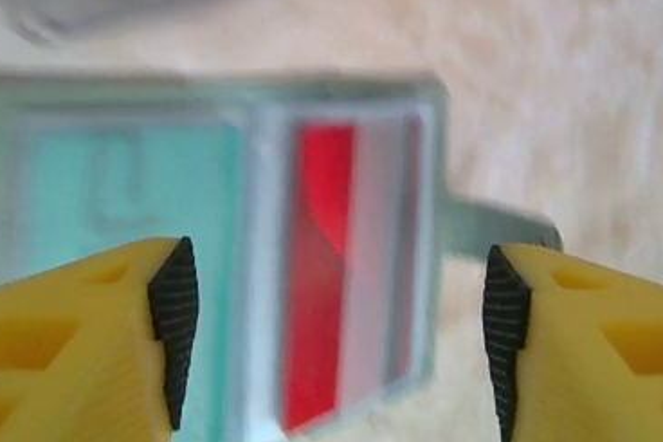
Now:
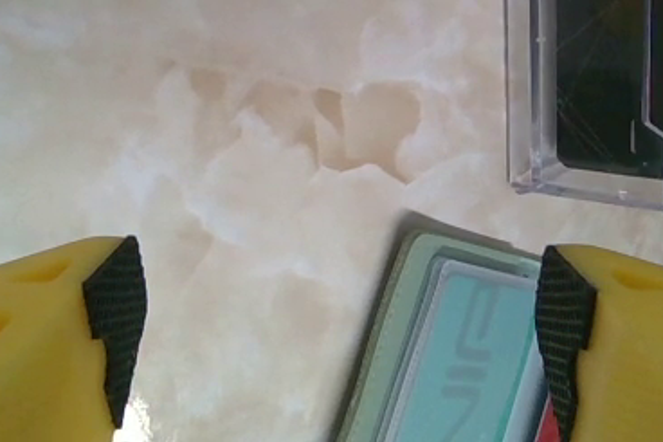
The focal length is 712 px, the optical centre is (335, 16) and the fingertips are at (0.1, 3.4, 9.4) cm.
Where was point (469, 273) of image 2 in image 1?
[73, 127]
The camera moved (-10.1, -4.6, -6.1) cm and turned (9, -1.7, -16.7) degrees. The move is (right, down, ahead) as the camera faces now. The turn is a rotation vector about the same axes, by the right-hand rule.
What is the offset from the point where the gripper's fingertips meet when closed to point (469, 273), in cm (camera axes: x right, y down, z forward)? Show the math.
In image 1: (73, 127)
Lens distortion: small
Corrected for the turn = (73, 127) rotated by (-9, 1.7, 16.7) degrees = (52, 162)
Shift in x = 52 - 469 = -417 px
Pixels from centre = 52 - 335 = -283 px
Depth = (focal length * move right - pixels from centre * move ahead) / shift = (712 * (-10.1) - (-283) * (-6.1)) / (-417) = (-7191.2 - 1726.3) / (-417) = -8917.5 / (-417) = 21.4 cm
Right of the camera = (x - centre x) * depth / focal length = (469 - 335) * 21.4 / 712 = 4.0 cm
Down from the camera = (y - centre y) * depth / focal length = (273 - 16) * 21.4 / 712 = 7.7 cm
Offset = (right, down, depth) - fingertips = (4.0, 7.7, 21.4) - (0.1, 3.4, 9.4) = (3.9, 4.3, 12.0) cm
Between the fingers? no
